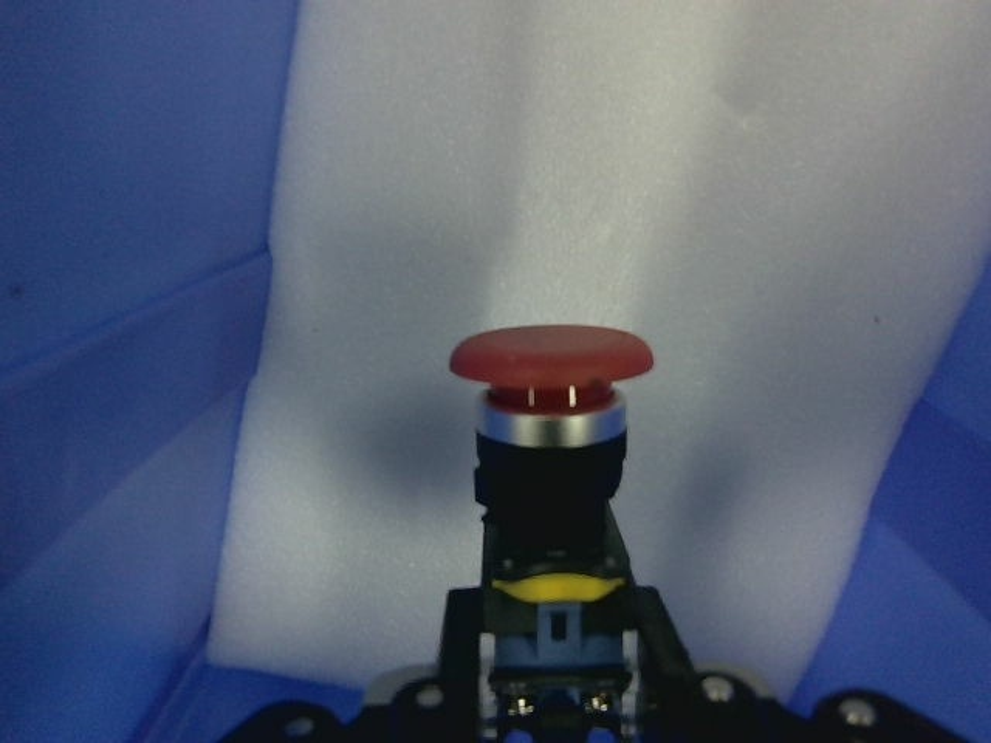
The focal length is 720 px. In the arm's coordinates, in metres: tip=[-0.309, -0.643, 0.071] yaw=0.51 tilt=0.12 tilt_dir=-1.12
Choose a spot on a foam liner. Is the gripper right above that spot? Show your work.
Foam liner: at (745, 184)
Going straight down, the gripper lands at: (551, 630)
Offset right in the picture ≈ 0.050 m
Offset up in the picture ≈ 0.095 m
Picture right, in the arm's axes = (cos(yaw), sin(yaw)) = (cos(0.51), sin(0.51)) = (0.873, 0.488)
Picture up, in the arm's axes = (-sin(yaw), cos(yaw)) = (-0.488, 0.873)
Move = offset right × picture right + offset up × picture up = 0.050 × (0.873, 0.488) + 0.095 × (-0.488, 0.873) = (-0.003, 0.107) m
Target = tip + move = (-0.309, -0.643) + (-0.003, 0.107) = (-0.312, -0.536) m
Length of the move = √((-0.003)² + 0.107²) = 0.107 m
Lined up (within 0.02 m)? 0.107 ≥ 0.02, so no
